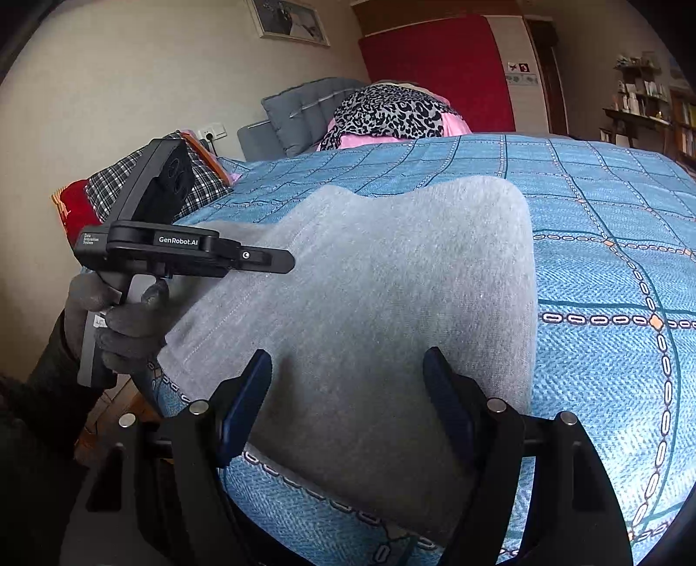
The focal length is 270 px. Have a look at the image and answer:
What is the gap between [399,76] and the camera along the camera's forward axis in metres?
2.754

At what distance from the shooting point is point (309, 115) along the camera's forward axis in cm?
150.2

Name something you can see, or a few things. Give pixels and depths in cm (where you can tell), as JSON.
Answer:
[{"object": "checked cushion", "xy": [200, 183], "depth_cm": 75.4}, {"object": "blue checked bedspread", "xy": [609, 270]}]

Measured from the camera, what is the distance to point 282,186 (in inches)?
25.62

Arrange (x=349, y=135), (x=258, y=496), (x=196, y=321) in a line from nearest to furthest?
(x=258, y=496)
(x=196, y=321)
(x=349, y=135)

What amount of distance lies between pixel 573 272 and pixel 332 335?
17.3 cm

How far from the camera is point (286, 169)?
0.851 metres

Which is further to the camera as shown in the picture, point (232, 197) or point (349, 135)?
point (349, 135)

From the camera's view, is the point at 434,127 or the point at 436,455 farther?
the point at 434,127

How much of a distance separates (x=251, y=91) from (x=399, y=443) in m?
1.978

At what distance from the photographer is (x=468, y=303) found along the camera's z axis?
125 mm

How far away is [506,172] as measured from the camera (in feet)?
1.288

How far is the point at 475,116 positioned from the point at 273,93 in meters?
2.558

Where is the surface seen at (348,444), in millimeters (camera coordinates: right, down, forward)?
(1, 68, 99)

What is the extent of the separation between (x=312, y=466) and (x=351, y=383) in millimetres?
46

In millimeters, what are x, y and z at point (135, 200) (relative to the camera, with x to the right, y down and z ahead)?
(-153, -62, 143)

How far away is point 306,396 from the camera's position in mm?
125

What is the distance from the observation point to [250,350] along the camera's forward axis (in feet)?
0.512
